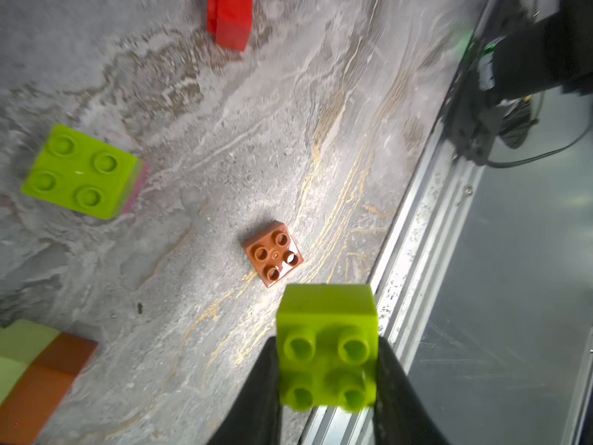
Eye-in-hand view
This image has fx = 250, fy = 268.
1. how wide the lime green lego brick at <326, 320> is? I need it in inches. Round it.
1 inch.
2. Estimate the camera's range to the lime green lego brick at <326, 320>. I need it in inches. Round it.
3 inches.
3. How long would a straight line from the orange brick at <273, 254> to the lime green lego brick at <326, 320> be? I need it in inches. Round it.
4 inches.
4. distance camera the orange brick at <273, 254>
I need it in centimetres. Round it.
18 centimetres.
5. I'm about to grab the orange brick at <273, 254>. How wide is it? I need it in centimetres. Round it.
3 centimetres.
